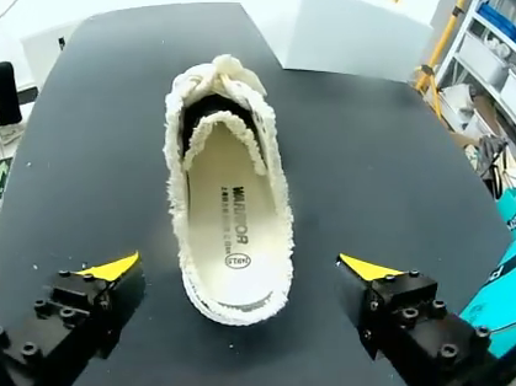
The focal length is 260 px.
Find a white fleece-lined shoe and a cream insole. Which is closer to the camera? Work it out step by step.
White fleece-lined shoe: at (228, 183), depth ≈ 21.4 cm
Cream insole: at (238, 248), depth ≈ 17.7 cm
Compare the depths: 17.7 < 21.4
Answer: cream insole
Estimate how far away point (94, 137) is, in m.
0.255
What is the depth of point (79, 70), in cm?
33.5
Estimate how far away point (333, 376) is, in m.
0.140
